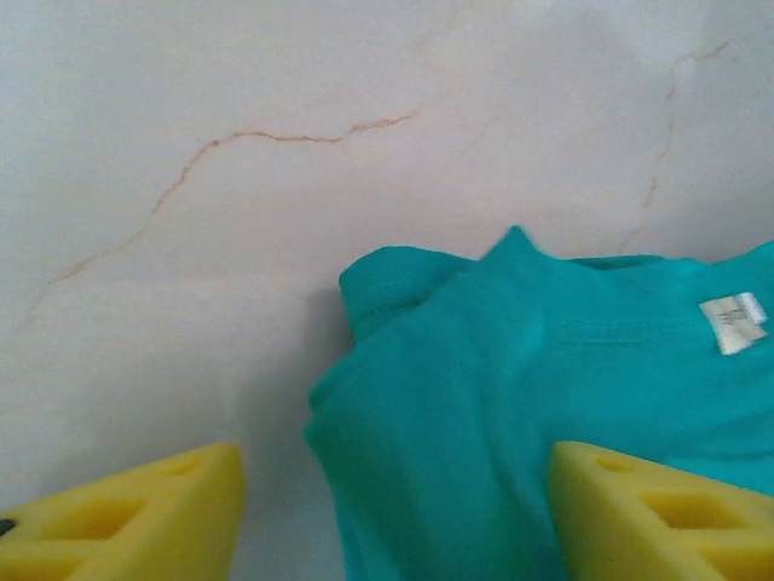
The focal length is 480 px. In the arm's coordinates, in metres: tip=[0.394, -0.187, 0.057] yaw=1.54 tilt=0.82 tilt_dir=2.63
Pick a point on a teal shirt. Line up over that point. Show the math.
Teal shirt: pixel (595, 344)
Going straight down, the gripper lands at: (395, 467)
Gap right in the picture: about 0.050 m
Gap up in the picture: about 0.027 m
Picture right, in the arm's axes = (cos(yaw), sin(yaw)) = (cos(1.54), sin(1.54)) = (0.031, 1.000)
Picture up, in the arm's axes = (-sin(yaw), cos(yaw)) = (-1.000, 0.031)
Move = gap right * picture right + gap up * picture up = 0.050 * (0.031, 1.000) + 0.027 * (-1.000, 0.031) = (-0.025, 0.051) m
Target = tip + move = (0.394, -0.187) + (-0.025, 0.051) = (0.369, -0.136) m
Distance to move = sqrt((-0.025)^2 + 0.051^2) = 0.057 m
Lined up already (within 0.02 m)? 0.057 >= 0.02, so no
